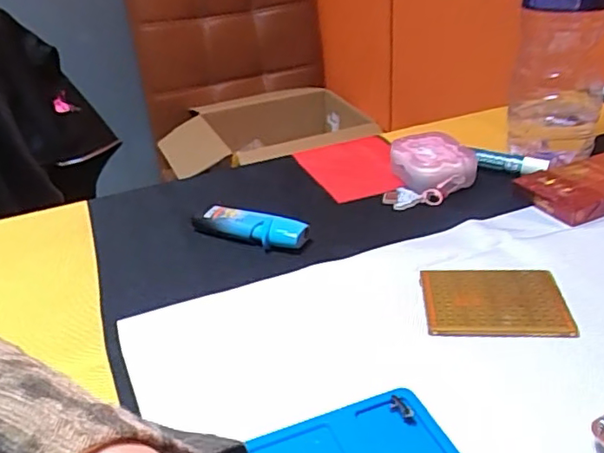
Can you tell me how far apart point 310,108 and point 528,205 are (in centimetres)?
89.7

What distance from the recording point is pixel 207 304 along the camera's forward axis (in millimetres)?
350

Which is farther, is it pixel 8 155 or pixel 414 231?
pixel 8 155

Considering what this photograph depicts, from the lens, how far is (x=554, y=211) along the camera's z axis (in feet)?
1.297

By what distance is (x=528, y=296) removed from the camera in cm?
31.6

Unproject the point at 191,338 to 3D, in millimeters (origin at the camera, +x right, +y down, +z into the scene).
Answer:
(-67, 68, 358)

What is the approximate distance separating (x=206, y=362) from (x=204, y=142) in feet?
2.579

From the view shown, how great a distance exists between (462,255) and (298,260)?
10.1 centimetres

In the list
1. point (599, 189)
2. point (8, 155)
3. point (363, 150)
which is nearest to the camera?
point (599, 189)

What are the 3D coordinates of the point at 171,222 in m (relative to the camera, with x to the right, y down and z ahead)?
(-0.095, -0.003, 0.432)

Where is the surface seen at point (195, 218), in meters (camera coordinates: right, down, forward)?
(-0.075, -0.006, 0.419)

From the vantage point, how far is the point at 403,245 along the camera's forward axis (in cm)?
37.8

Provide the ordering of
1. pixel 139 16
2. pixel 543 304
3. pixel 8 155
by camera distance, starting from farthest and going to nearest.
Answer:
pixel 139 16 → pixel 8 155 → pixel 543 304

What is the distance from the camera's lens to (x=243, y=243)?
1.291 ft

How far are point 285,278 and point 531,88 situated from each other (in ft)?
0.842

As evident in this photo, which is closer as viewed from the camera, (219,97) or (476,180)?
(476,180)

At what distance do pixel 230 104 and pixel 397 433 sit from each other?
3.577 feet

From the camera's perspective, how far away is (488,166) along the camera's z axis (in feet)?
1.502

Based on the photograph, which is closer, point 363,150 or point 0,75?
point 363,150

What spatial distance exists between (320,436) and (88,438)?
0.394 feet

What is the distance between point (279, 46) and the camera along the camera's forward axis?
1328mm

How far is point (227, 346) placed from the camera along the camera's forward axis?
14.54 inches

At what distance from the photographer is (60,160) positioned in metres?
0.825
